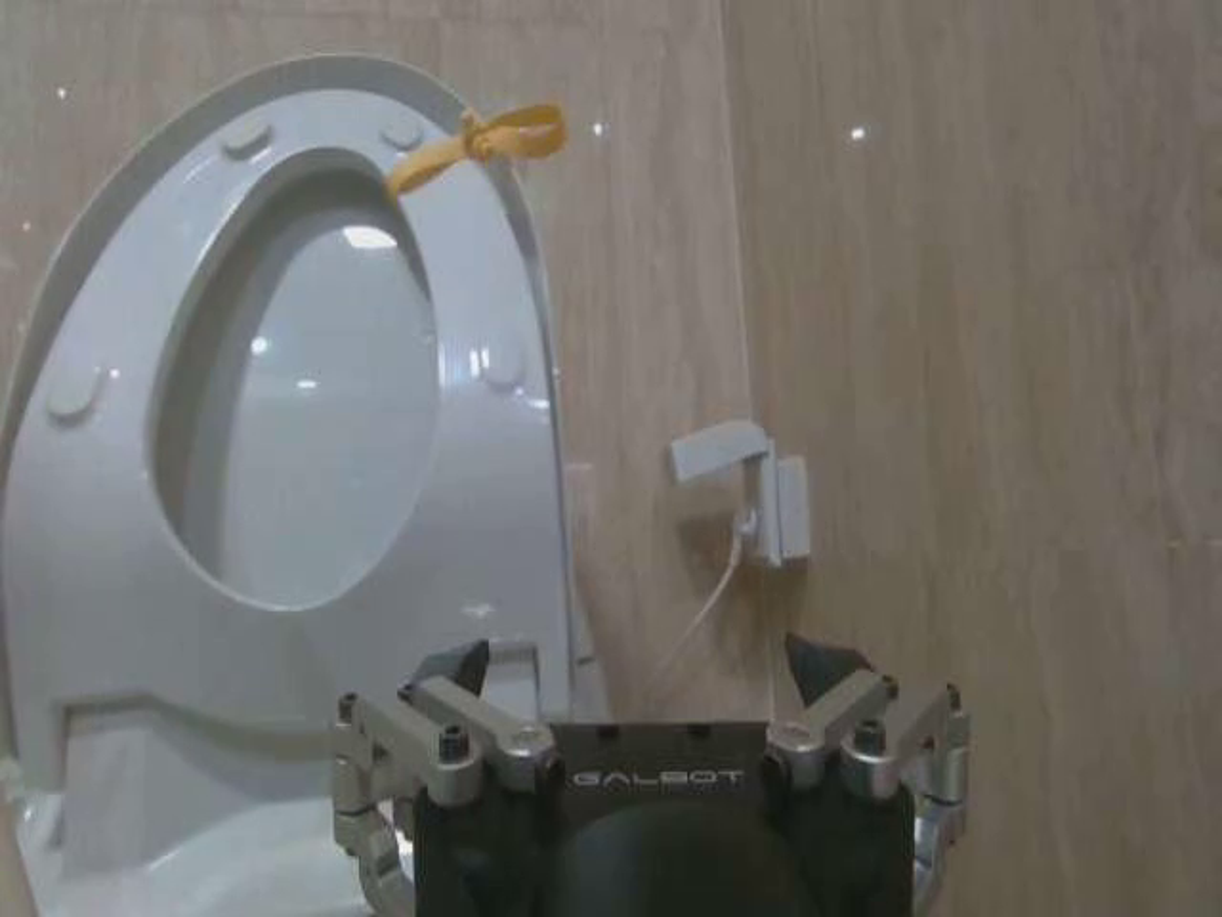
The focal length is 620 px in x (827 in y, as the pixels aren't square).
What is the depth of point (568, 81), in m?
0.856
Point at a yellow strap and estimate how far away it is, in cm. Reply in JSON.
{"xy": [531, 132], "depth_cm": 50.6}
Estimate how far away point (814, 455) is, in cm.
64.3
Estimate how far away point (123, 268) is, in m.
0.461
